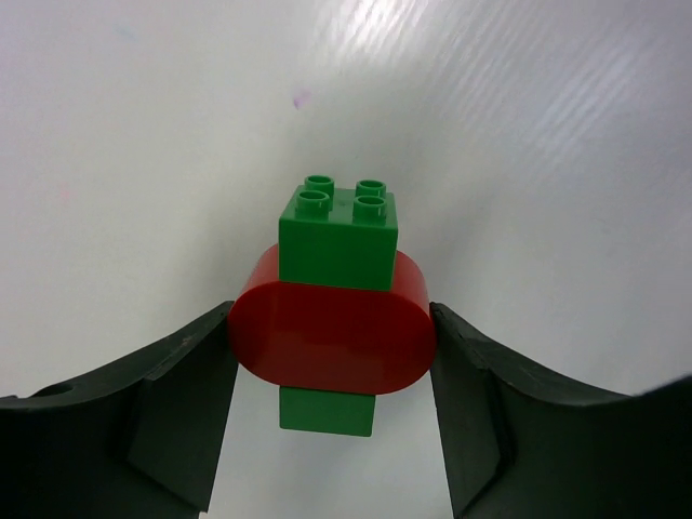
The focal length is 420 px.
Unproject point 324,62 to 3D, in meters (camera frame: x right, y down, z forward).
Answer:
(-0.009, -0.077, 0.159)

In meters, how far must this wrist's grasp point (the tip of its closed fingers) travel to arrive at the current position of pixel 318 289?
0.034

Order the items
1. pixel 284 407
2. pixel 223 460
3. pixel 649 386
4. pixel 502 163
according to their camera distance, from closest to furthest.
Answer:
pixel 284 407 → pixel 502 163 → pixel 649 386 → pixel 223 460

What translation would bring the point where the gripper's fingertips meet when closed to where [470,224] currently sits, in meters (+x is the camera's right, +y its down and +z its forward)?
(0.058, -0.034, 0.032)

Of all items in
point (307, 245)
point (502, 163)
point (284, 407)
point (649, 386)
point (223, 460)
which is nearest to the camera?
point (307, 245)

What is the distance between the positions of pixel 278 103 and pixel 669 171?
6.32 inches

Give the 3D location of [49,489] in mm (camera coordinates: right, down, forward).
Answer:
(-43, 32, 59)

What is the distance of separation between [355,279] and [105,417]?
2.59 inches

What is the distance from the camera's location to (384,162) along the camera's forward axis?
0.173 metres

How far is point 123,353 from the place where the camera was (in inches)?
8.40

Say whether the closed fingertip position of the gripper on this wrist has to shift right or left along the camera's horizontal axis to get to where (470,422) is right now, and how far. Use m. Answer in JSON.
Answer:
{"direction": "right", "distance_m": 0.033}

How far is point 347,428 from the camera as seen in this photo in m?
0.141

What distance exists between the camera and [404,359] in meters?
0.125

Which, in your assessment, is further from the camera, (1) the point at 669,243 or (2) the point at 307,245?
(1) the point at 669,243

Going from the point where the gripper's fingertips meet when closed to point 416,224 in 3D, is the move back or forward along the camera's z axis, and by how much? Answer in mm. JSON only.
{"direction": "forward", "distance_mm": 33}

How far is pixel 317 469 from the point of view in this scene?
23.9 cm

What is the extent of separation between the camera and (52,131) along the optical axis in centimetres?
17.2

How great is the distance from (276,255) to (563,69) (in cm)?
12.8

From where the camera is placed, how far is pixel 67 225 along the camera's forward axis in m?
0.188

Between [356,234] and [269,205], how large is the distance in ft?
0.270

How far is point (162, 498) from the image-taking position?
88 mm

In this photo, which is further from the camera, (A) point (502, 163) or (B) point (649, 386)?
(B) point (649, 386)

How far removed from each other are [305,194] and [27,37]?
13.6 cm

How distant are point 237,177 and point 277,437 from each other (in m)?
0.142

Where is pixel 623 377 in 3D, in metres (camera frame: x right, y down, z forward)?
(0.137, 0.056, 0.209)

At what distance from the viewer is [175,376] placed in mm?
94

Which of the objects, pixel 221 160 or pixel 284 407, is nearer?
pixel 284 407
